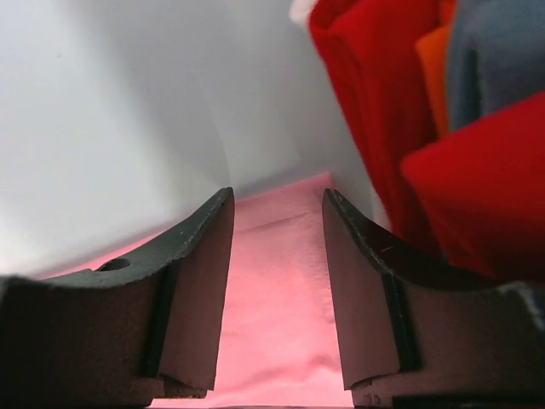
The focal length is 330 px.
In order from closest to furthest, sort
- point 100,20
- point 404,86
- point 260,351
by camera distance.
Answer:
point 404,86
point 100,20
point 260,351

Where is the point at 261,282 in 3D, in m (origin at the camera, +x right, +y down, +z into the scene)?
(-0.009, 0.037, 0.168)

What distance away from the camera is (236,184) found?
5.64 inches

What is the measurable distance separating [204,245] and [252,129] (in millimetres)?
61

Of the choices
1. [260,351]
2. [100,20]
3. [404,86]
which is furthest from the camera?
[260,351]

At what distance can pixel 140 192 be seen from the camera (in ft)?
0.470

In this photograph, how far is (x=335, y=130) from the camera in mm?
136

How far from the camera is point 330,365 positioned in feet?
0.612

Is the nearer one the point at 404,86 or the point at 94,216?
the point at 404,86

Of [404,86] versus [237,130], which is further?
[237,130]

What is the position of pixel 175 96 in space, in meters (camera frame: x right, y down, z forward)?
(-0.041, -0.046, 0.130)

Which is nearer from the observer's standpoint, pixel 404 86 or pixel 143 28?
pixel 404 86

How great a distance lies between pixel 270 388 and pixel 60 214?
0.493 ft

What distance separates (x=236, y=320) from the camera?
0.176 meters

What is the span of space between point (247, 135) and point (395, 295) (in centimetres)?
9.2

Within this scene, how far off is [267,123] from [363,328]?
3.41 inches

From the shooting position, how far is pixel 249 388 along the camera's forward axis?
195 millimetres

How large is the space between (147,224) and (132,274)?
0.297ft

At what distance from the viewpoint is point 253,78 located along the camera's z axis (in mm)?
129

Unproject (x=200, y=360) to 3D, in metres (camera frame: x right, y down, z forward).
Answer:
(-0.022, 0.043, 0.093)

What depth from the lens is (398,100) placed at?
8.2 centimetres

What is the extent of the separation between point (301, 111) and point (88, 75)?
0.086m

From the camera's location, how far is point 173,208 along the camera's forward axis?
146mm
